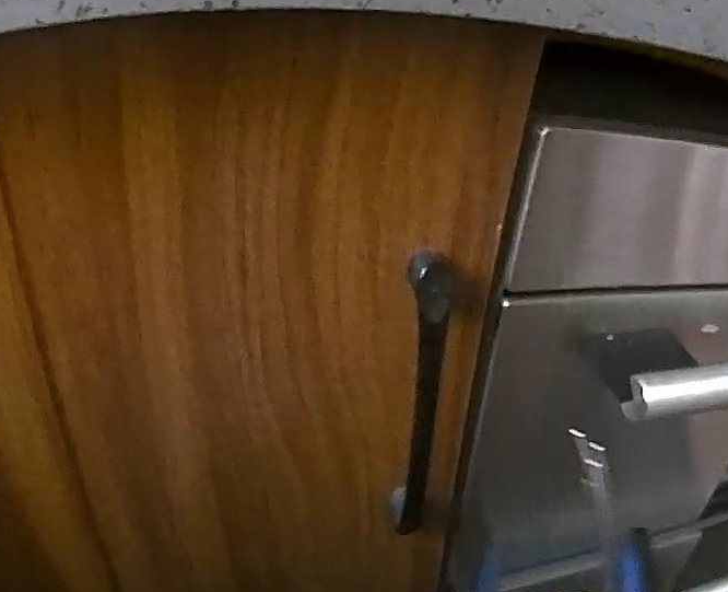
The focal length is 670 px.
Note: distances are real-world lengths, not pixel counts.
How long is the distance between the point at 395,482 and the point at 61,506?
161 millimetres

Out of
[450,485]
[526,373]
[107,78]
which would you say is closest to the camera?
[107,78]

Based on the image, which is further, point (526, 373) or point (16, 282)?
point (526, 373)

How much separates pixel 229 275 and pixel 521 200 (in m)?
0.11

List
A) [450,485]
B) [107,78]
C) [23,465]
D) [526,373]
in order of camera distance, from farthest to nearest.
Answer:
[450,485] > [526,373] > [23,465] > [107,78]

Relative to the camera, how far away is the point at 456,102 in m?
0.22

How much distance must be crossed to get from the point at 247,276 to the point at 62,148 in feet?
0.27

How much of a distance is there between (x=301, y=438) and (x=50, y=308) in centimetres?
12.2

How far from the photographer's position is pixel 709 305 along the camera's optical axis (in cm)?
30.7

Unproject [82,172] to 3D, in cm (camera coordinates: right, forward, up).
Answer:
(-9.4, 20.5, 4.1)

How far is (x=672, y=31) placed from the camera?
19.2 centimetres

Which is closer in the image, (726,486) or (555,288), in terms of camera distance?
(555,288)

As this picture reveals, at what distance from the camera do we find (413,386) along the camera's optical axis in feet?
0.94

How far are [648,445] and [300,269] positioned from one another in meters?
0.24

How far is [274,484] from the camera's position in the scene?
298 mm

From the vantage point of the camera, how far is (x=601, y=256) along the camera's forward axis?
0.28m

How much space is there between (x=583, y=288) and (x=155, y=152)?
0.18 metres

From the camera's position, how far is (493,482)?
0.34 m

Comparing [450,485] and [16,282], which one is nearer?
[16,282]

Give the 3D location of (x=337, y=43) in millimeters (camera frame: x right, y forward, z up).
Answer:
(-12, 204, 79)

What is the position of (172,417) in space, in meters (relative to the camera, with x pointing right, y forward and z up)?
(-0.080, 0.264, -0.046)

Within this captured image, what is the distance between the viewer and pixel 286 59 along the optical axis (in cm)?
20.4

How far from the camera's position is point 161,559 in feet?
1.00
